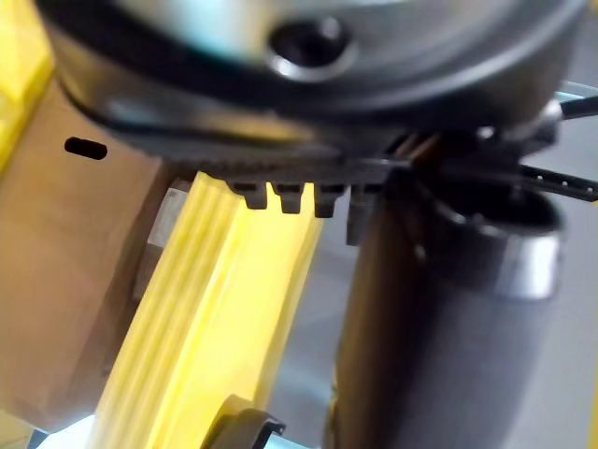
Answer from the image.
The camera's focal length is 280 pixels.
Q: What distance is the point at (x=297, y=77) from the camera at? Reply in plain English.
A: The picture puts the point at (x=297, y=77) at a depth of 4.9 cm.
Q: What's the range from the camera to the point at (x=233, y=252)? Reply in plain English.
A: The z-distance from the camera to the point at (x=233, y=252) is 20.1 cm.
Q: Determine the distance from the point at (x=172, y=428) to the point at (x=228, y=276). Reply in plain English.
A: Taking depth into account, the point at (x=172, y=428) and the point at (x=228, y=276) are 10.9 cm apart.
Q: Which one is closer up, the point at (x=48, y=266) or the point at (x=228, y=276)? Reply in plain English.
A: Comparing the point at (x=48, y=266) and the point at (x=228, y=276), the smaller distance from the camera belongs to the point at (x=228, y=276).
Q: Find the distance between the point at (x=172, y=428) and the camera. Reply in plain English.
A: The distance between the lens and the point at (x=172, y=428) is 19.1 cm.
Q: As seen in the photo, which lies farther from the camera: the point at (x=130, y=354) or the point at (x=37, y=157)? Reply in plain English.
A: When the point at (x=130, y=354) and the point at (x=37, y=157) are compared by camera distance, the farther is the point at (x=37, y=157).
Q: How far would I have to move to get from the point at (x=297, y=77) to the point at (x=233, y=252) in a straight line? Reply in plain English.
A: The vector from the point at (x=297, y=77) to the point at (x=233, y=252) has a length of 16.6 cm.
